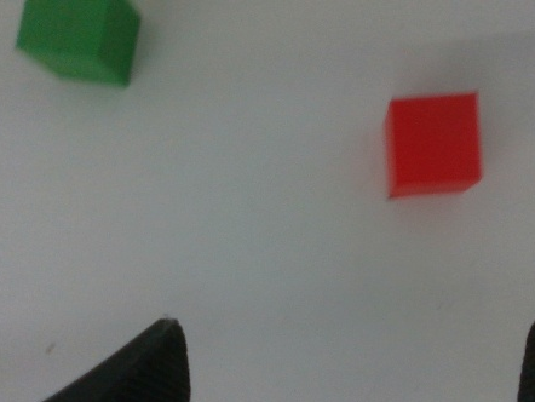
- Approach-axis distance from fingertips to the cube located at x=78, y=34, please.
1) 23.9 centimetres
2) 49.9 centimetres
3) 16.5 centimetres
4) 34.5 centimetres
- 1
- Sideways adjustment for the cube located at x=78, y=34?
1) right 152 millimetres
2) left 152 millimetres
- 2
